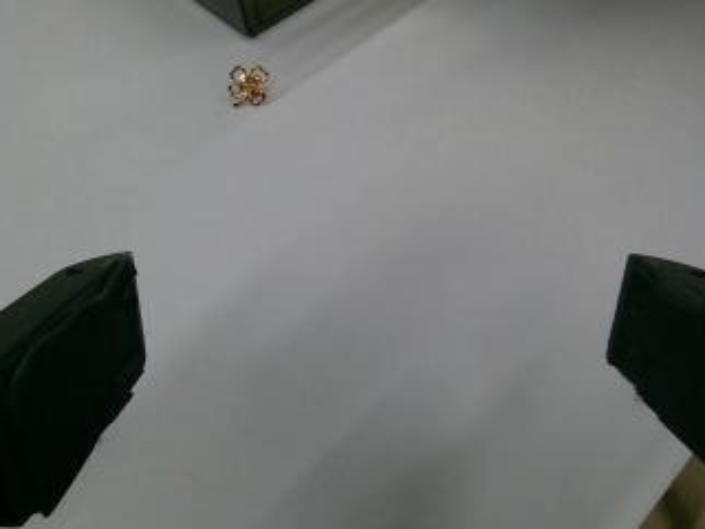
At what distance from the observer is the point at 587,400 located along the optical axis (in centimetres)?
14.4

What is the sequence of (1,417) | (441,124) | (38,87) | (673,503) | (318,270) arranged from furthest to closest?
(38,87) → (441,124) → (318,270) → (673,503) → (1,417)

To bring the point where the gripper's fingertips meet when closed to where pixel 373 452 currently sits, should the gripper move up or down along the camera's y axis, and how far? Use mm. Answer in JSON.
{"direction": "down", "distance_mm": 49}

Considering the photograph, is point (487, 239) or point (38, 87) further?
point (38, 87)

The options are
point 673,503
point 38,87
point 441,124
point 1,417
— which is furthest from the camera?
point 38,87

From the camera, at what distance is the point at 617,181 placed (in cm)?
17.8

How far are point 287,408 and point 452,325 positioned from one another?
0.060 meters

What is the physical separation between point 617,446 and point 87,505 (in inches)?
6.08

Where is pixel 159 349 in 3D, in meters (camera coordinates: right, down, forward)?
(-0.065, 0.029, 0.159)

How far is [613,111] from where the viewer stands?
0.195m

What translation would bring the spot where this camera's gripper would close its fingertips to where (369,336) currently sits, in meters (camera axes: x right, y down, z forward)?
(-0.002, 0.017, 0.045)

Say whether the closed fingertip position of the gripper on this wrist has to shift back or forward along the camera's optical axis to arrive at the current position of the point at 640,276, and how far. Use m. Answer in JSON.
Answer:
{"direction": "back", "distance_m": 0.028}

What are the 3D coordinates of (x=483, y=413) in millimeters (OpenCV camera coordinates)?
(39, 45, 144)

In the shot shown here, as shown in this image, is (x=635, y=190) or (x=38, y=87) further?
(x=38, y=87)

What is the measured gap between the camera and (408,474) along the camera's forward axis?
0.137 meters

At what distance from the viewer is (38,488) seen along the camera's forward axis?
0.061m

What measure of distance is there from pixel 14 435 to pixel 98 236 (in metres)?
0.144

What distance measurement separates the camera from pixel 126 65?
23.7 cm

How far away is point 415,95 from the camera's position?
211mm

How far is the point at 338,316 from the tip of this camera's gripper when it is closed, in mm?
52

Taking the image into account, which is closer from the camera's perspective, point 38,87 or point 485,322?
point 485,322

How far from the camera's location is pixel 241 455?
14.1 centimetres

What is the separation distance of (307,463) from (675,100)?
20.0 cm

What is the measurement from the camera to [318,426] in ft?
0.474

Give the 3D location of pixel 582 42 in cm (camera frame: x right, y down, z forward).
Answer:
(10.4, -10.0, 21.7)

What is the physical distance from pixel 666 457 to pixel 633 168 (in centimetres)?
10.2

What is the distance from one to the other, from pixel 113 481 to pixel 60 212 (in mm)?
112
